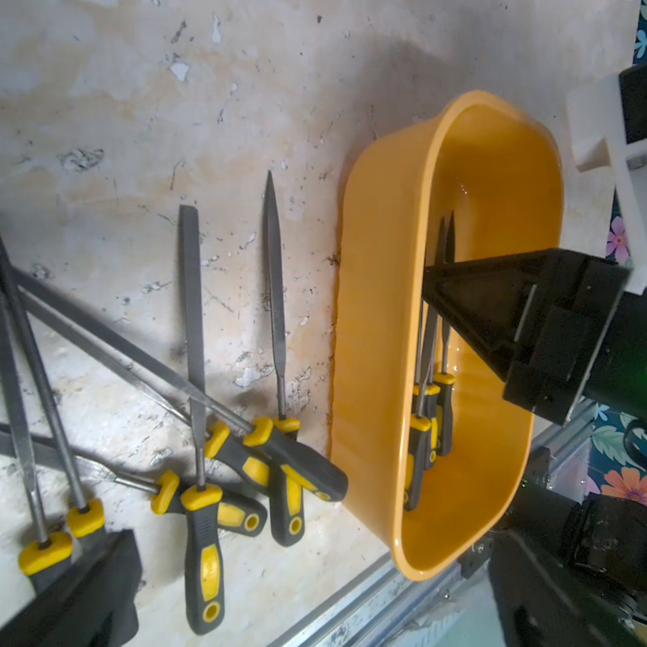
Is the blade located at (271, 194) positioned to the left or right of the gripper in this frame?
left

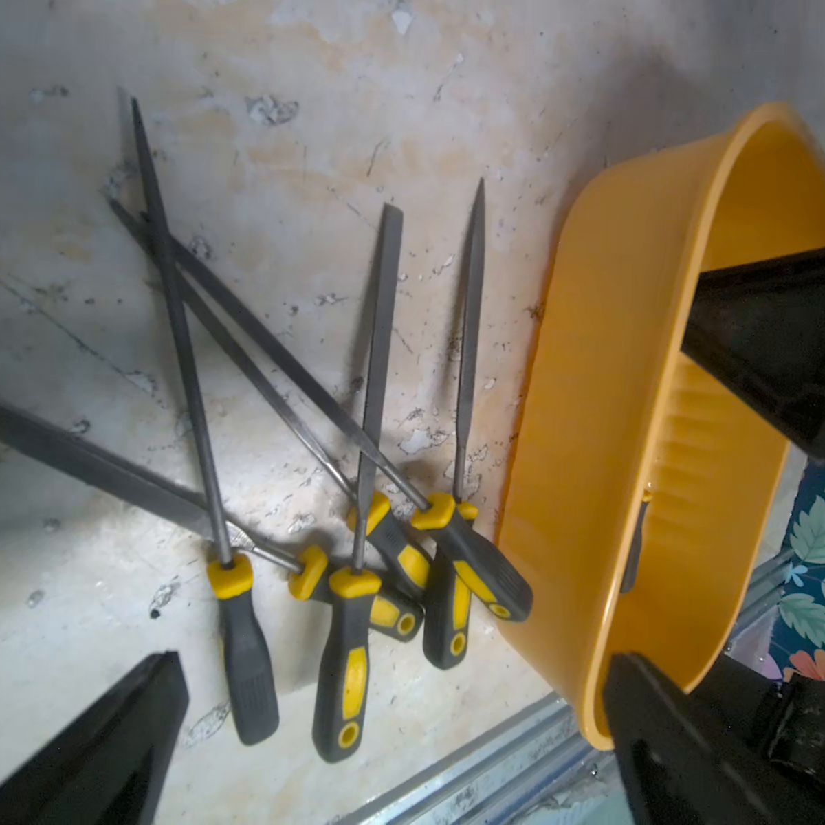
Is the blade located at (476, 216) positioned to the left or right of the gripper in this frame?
right

